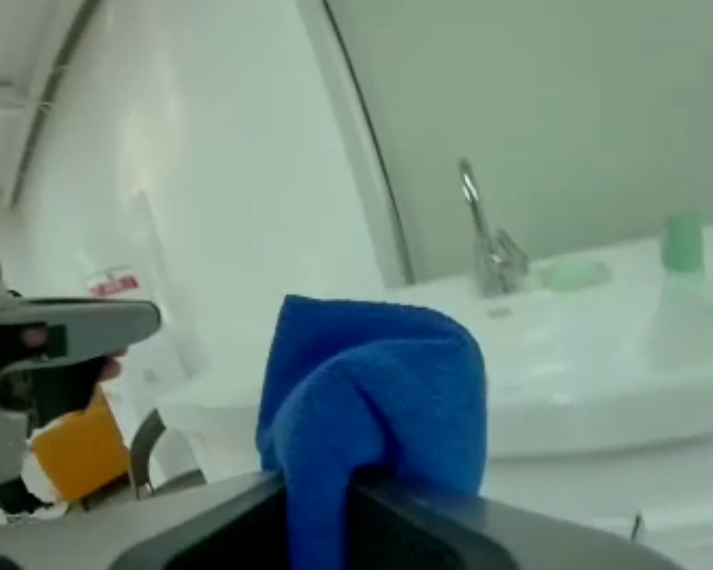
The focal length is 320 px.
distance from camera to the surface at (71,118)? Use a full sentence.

The surface at (71,118) appears at a camera distance of 58.7in.

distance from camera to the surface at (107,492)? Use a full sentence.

The surface at (107,492) appears at a camera distance of 50.2in.

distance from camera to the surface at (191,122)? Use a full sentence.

The surface at (191,122) appears at a camera distance of 41.0in.

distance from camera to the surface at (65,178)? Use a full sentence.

The surface at (65,178) appears at a camera distance of 64.7in.

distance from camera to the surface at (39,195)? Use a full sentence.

The surface at (39,195) appears at a camera distance of 76.7in.

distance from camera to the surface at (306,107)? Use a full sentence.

The surface at (306,107) appears at a camera distance of 32.9in.

